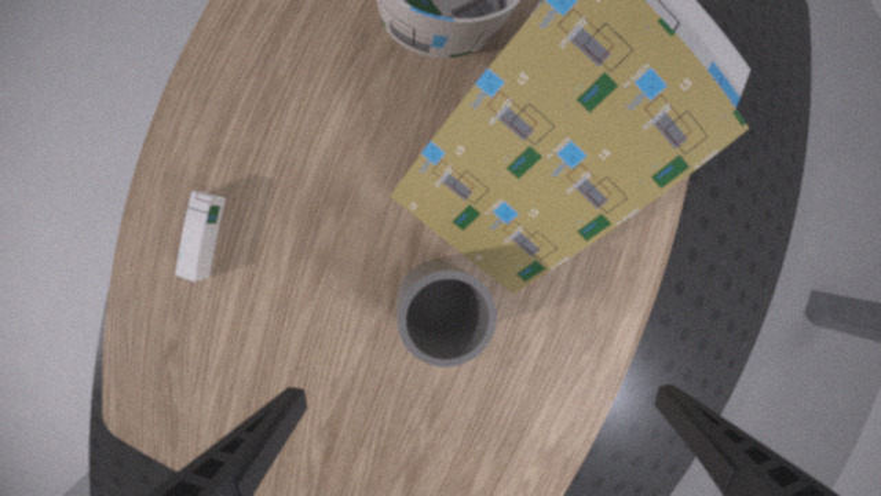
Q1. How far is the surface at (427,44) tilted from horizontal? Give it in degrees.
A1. 85

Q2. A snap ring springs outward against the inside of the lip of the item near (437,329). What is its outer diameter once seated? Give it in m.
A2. 0.047

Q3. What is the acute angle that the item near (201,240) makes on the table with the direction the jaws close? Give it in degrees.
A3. 74

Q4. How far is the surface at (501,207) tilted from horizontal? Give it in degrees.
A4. 47

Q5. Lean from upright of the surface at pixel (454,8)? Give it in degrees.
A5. 90

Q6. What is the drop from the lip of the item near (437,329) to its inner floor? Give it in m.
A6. 0.053

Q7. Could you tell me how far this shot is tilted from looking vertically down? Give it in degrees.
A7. 9

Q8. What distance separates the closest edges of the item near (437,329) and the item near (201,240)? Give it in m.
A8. 0.138

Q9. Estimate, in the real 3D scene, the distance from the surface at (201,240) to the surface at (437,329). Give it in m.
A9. 0.174

